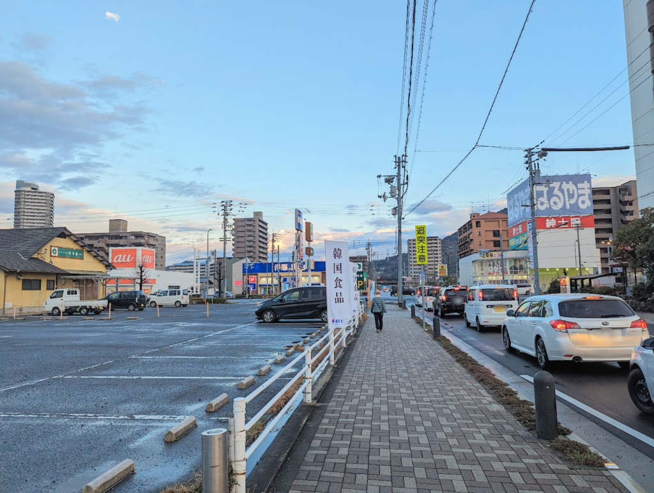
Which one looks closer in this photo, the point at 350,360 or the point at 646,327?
the point at 646,327

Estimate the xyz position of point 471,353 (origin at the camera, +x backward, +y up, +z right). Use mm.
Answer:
(-10820, -2810, 3772)

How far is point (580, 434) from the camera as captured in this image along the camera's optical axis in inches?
187

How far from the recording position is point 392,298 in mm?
59156

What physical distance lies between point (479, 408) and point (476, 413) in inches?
10.7

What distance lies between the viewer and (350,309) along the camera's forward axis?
36.9 feet

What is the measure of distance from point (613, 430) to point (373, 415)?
9.25ft

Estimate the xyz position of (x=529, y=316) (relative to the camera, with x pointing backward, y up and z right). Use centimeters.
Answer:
(-940, -160, 460)

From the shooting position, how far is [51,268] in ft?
106

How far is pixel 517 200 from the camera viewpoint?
2908 inches

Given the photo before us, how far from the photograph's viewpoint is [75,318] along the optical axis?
2689cm

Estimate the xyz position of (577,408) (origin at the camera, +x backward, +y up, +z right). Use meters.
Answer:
(-5.79, -2.26, 3.51)

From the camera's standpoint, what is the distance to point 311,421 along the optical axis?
5.24 m

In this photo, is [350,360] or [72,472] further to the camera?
[350,360]

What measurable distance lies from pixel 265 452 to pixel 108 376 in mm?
5472

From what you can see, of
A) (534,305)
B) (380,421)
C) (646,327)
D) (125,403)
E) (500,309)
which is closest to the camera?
(380,421)

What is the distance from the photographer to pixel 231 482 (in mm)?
3109

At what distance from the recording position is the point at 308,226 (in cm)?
3128

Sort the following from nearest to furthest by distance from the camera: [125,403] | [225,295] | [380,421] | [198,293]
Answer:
[380,421] → [125,403] → [225,295] → [198,293]

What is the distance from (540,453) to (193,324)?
18.2 metres

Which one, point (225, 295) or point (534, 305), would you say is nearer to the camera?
point (534, 305)

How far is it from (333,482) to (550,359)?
6218 mm

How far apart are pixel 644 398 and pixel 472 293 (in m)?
12.0
